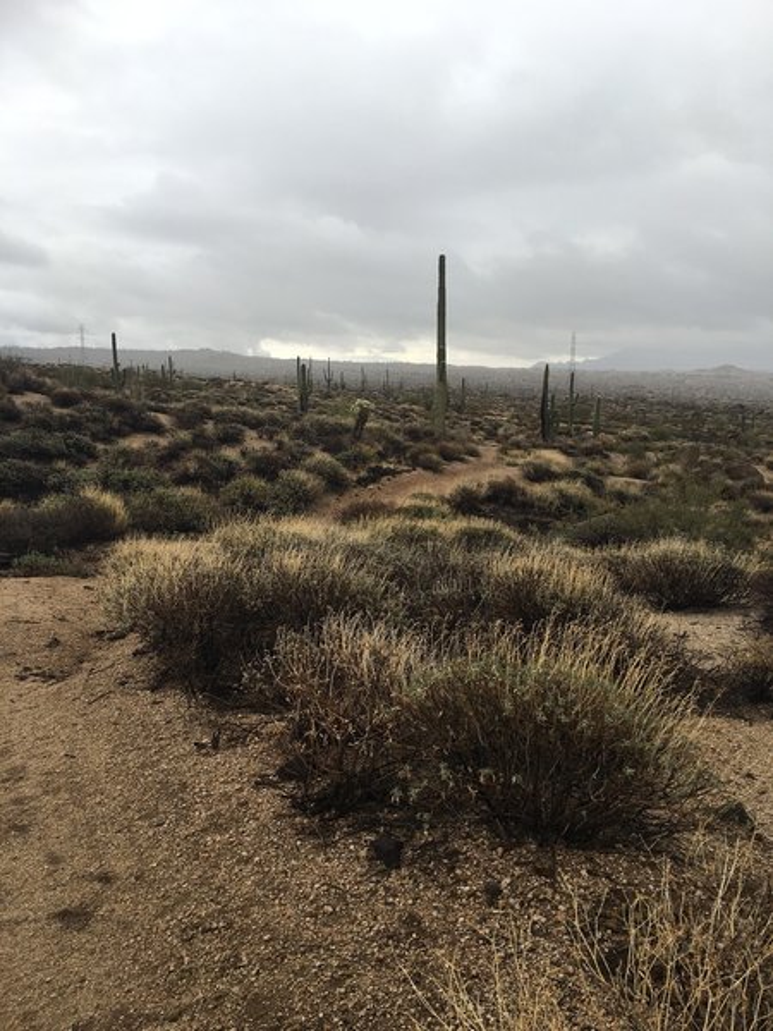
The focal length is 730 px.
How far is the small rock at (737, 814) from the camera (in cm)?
406.6
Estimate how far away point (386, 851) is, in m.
3.695
